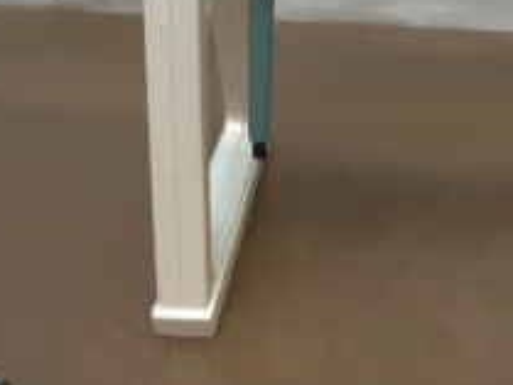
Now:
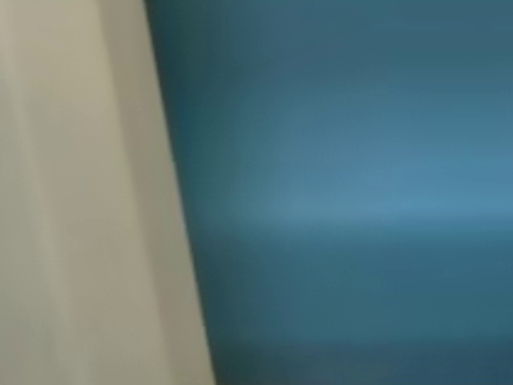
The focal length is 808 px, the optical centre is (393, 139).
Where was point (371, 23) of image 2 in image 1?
out of view
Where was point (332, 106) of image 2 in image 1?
out of view
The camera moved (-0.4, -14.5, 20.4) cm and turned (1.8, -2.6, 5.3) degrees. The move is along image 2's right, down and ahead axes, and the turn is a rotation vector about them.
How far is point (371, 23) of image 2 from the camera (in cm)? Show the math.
Match in image 1: out of view, so can't triangulate
Depth ~ 7.6 cm
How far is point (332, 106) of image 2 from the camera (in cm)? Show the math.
Match in image 1: out of view, so can't triangulate
Depth ~ 7.9 cm
